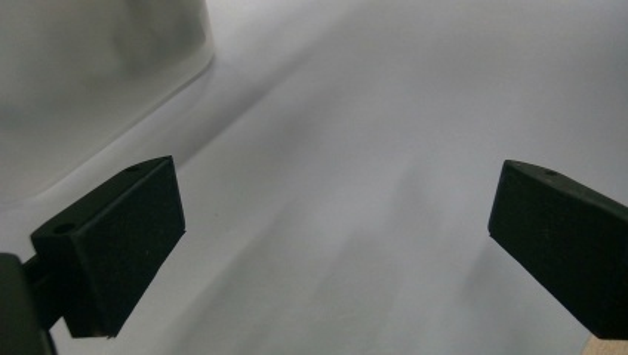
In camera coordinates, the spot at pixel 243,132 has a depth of 157 millimeters.
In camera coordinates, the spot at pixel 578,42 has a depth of 187 millimeters.
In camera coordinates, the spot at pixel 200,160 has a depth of 149 millimeters.
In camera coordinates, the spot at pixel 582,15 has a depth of 197 millimeters.
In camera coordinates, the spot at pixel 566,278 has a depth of 67 millimeters.
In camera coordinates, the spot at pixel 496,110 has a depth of 162 millimeters.
